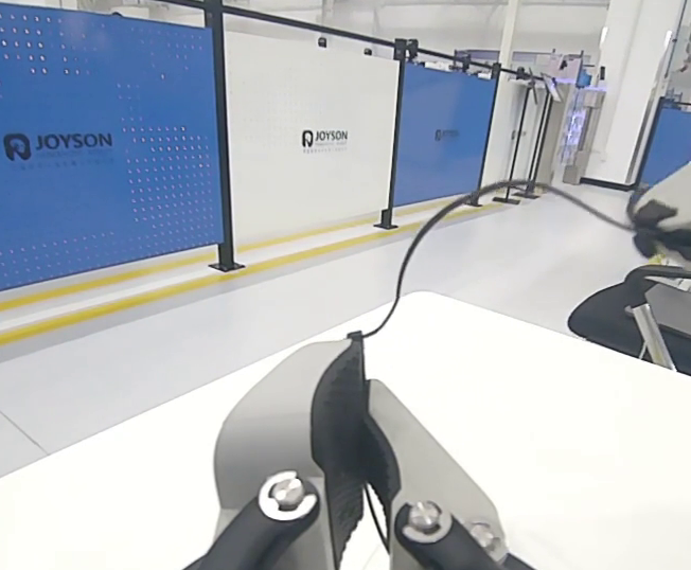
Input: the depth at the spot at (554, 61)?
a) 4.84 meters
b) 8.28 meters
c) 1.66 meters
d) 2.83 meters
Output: a
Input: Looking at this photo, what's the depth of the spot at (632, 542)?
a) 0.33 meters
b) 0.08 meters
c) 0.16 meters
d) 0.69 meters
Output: a
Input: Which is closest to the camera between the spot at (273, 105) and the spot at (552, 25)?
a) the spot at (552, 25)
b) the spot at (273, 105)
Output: b
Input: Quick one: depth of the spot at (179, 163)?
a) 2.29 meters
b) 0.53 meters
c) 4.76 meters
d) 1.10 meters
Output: a
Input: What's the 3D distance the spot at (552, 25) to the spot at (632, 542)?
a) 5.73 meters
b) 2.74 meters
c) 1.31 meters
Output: a
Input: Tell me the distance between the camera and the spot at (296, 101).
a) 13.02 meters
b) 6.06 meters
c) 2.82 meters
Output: c
